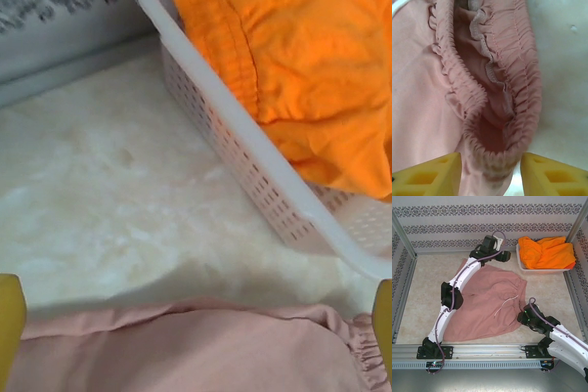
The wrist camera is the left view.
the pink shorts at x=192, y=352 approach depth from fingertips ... 10 cm
